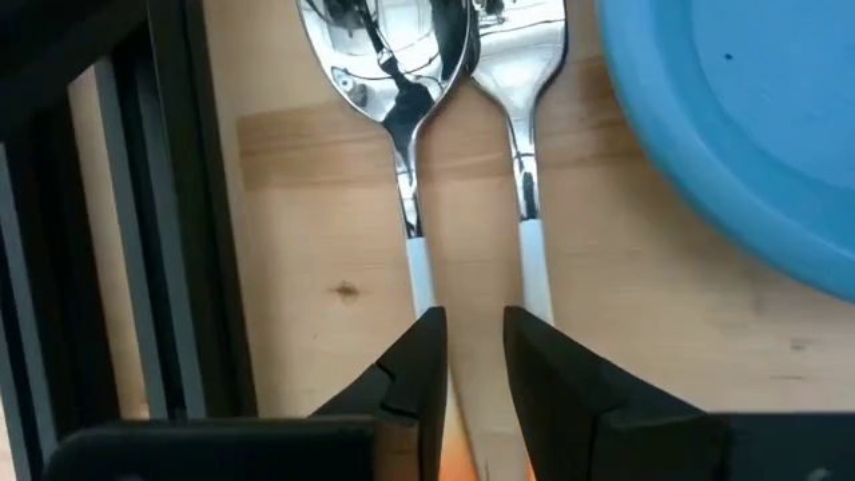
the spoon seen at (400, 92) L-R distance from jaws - 19 millimetres left
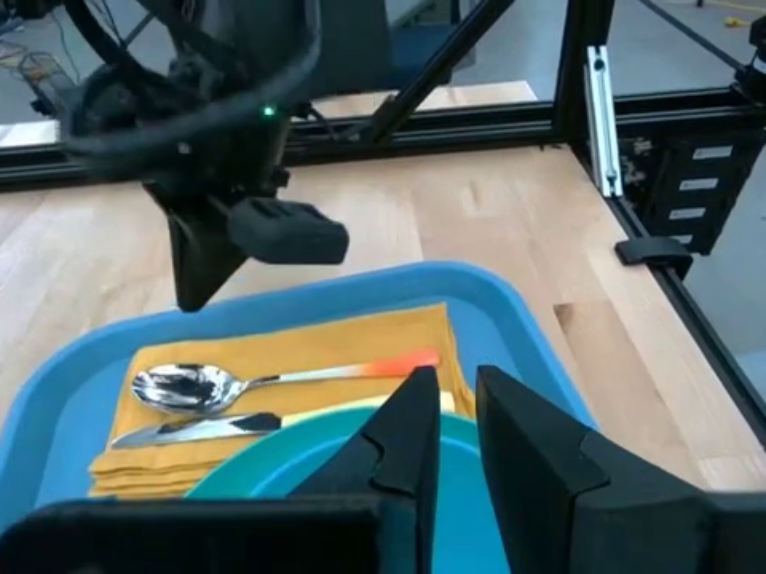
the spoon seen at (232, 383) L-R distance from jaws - 128 millimetres left
